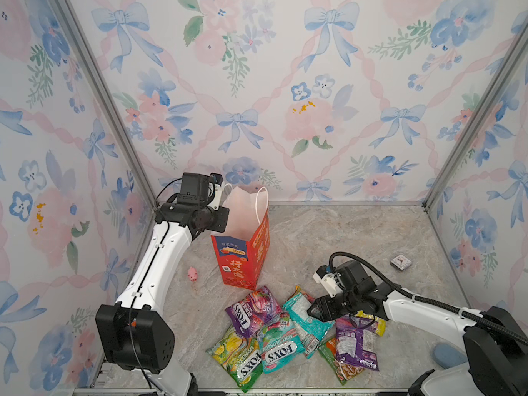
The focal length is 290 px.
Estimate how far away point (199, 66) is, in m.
0.853
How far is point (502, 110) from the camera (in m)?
0.874
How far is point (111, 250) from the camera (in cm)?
94.9
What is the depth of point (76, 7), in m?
0.743
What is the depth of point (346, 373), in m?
0.802
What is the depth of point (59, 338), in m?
0.715
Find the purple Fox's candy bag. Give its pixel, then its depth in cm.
(258, 309), 87.3 cm
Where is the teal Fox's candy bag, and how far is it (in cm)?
(279, 345), 81.0 cm
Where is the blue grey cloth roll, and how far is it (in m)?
(444, 353), 0.818 m
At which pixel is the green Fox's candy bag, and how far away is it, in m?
(240, 354), 0.810 m
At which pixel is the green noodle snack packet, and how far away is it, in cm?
(343, 371), 80.2 cm
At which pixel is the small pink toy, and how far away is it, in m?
(192, 274), 0.988 m
